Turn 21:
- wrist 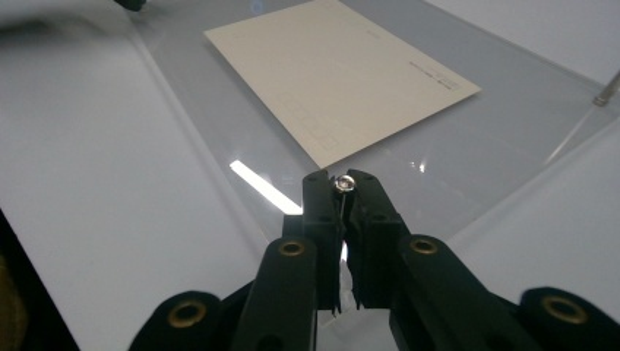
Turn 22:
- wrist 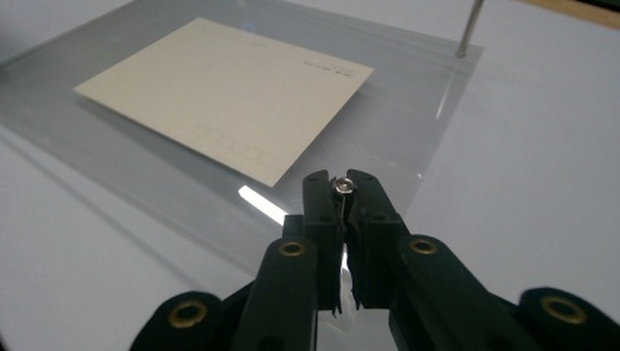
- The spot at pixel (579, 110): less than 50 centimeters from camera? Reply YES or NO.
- YES.
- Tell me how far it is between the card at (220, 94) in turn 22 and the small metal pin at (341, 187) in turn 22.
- Roughly 18.2 centimeters.
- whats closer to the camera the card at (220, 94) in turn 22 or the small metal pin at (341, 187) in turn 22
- The small metal pin sits closer.
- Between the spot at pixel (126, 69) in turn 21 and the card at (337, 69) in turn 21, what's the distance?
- Close to 17.1 centimeters.
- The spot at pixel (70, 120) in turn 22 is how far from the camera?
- The depth is 22.6 centimeters.
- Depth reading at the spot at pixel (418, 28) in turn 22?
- Maybe 31.2 centimeters.
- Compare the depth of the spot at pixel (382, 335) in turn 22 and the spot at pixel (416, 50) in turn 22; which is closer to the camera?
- The spot at pixel (382, 335) in turn 22 is closer.
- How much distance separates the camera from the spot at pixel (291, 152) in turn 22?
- 21.2 centimeters from the camera.
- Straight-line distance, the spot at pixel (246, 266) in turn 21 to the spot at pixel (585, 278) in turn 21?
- About 15.7 centimeters, straight-line.
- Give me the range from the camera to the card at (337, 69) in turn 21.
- The card at (337, 69) in turn 21 sits about 24.9 centimeters away.
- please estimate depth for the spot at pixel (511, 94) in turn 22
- Somewhere near 25.5 centimeters.
